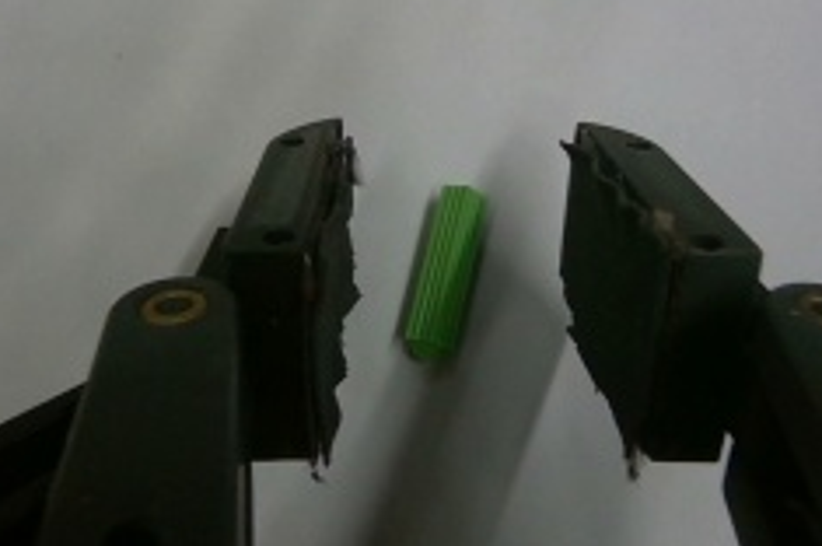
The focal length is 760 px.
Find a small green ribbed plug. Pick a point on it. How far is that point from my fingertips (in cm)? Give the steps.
Where the fingertips would meet: at (452, 212), depth ≈ 11.4 cm
Small green ribbed plug: at (445, 271), depth ≈ 11.0 cm
Ahead = object depth − fingertip depth = 11.0 − 11.4 = -0.4 cm
Right of the fingertips ≈ -0.1 cm
Down from the fingertips ≈ 0.8 cm
Straight-line distance = √(ahead² + right² + down²) = √((-0.4)² + (-0.1)² + 0.8²) = 0.9 cm
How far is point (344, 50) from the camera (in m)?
0.128
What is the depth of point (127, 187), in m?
0.116
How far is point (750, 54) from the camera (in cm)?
13.4
